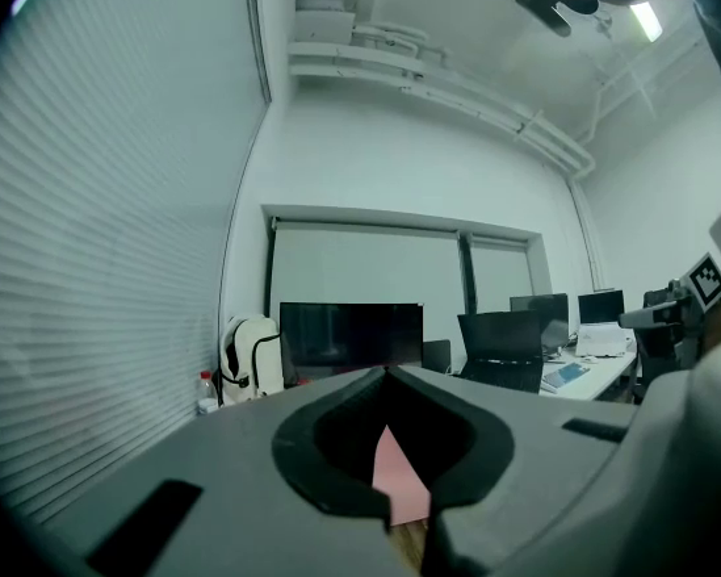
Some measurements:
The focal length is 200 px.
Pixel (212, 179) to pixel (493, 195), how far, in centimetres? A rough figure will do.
about 181 centimetres
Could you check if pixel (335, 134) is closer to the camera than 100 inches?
yes
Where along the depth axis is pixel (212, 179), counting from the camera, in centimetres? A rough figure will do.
about 58 centimetres
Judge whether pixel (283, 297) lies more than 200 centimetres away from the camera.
no
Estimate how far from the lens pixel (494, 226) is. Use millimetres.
about 1281 millimetres
